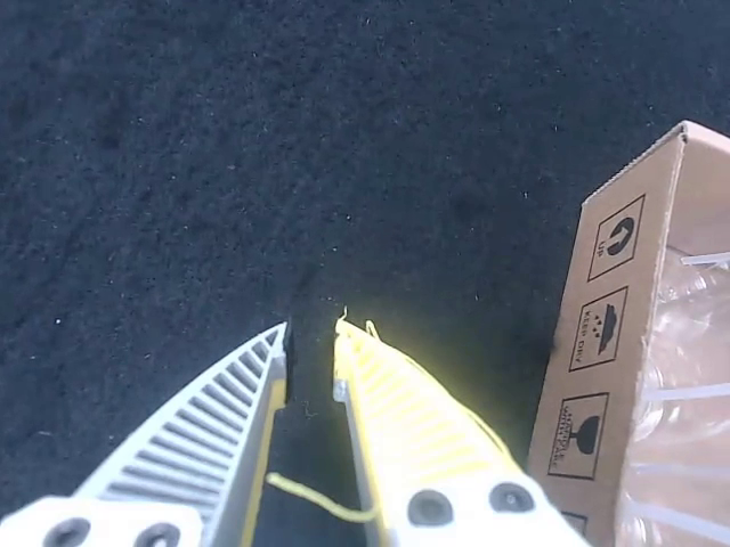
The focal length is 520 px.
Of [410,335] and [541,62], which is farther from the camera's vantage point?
[541,62]

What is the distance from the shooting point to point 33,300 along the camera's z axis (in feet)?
0.514

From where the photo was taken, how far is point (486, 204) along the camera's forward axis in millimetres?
194

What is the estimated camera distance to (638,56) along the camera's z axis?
9.20 inches

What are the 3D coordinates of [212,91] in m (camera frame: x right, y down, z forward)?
(-0.052, -0.065, 0.192)

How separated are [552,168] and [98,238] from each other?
6.58 inches

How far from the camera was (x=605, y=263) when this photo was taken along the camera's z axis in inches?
6.51

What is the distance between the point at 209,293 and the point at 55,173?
6.6 centimetres

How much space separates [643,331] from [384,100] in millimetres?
124

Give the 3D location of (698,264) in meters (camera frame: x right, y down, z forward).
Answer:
(0.129, -0.001, 0.194)

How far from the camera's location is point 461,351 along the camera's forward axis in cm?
17.2

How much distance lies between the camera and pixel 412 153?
0.196m

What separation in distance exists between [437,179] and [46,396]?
14.6 cm

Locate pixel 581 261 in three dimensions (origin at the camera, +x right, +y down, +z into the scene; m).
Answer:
(0.080, -0.002, 0.181)

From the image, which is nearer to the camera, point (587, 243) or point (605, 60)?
point (587, 243)

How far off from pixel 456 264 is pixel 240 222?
77 millimetres

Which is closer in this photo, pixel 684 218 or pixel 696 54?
pixel 684 218

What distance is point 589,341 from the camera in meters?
0.156

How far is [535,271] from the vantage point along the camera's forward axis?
0.187m

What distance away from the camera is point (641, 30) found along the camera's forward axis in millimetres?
241

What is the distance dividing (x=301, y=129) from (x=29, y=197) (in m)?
0.093
